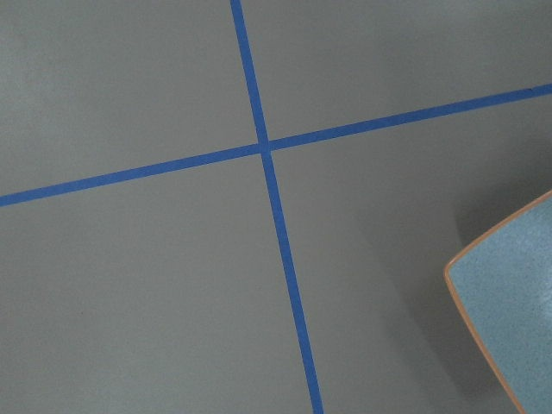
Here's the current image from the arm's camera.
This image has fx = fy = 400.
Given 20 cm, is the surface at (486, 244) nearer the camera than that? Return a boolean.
false
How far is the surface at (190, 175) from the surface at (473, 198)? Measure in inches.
My estimate is 10.9 in.
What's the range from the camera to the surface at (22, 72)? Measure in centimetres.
Its depth is about 39.6 cm.
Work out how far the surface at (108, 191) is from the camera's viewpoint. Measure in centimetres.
The surface at (108, 191) sits about 39.5 cm away.
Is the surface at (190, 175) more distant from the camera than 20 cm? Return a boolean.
true
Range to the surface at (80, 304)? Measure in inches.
Its depth is about 15.5 in.
